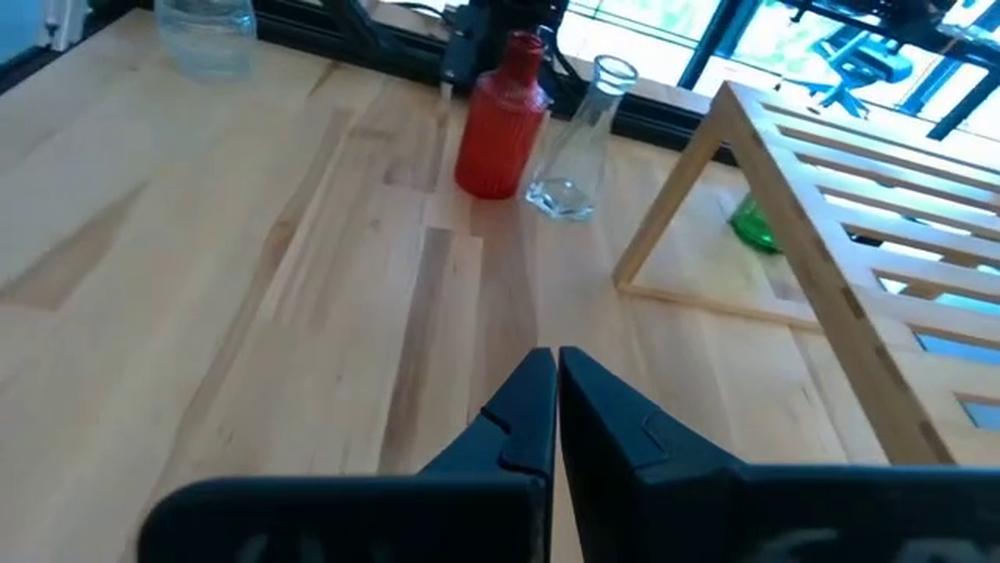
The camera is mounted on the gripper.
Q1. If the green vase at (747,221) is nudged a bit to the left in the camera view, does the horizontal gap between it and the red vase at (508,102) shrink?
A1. yes

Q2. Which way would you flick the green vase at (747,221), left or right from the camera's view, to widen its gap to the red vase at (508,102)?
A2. right

